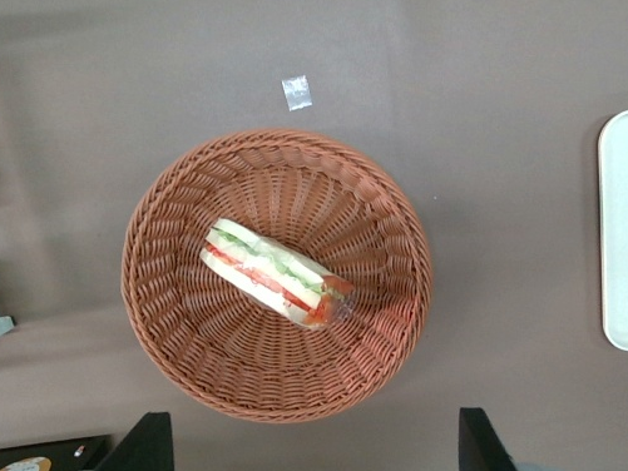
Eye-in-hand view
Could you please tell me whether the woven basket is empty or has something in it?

Has something in it

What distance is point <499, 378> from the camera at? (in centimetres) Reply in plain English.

Depth: 54cm.

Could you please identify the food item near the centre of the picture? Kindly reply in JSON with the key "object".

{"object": "sandwich"}

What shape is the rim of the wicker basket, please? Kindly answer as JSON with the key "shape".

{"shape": "round"}

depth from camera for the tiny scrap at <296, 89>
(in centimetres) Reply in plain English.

Looks like 49cm.

